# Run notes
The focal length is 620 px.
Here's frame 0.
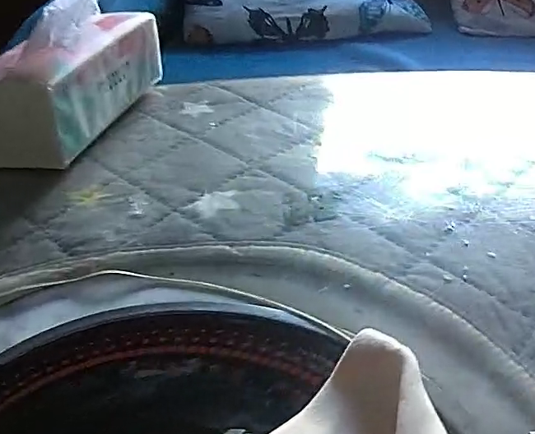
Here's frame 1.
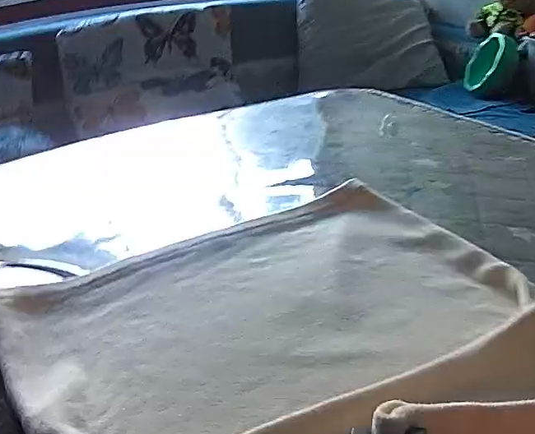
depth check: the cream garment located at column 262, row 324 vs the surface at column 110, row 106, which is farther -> The surface at column 110, row 106.
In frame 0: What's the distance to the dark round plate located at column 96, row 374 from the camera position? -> 225 mm.
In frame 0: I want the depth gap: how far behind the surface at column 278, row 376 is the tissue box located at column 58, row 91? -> 111 mm.
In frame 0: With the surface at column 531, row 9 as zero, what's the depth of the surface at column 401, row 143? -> -1097 mm.
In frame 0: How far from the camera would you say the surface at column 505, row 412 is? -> 190 mm.
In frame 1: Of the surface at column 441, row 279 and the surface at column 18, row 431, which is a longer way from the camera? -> The surface at column 441, row 279.
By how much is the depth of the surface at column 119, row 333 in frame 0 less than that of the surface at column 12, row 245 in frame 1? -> 205 mm.
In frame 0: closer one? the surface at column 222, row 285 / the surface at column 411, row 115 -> The surface at column 222, row 285.
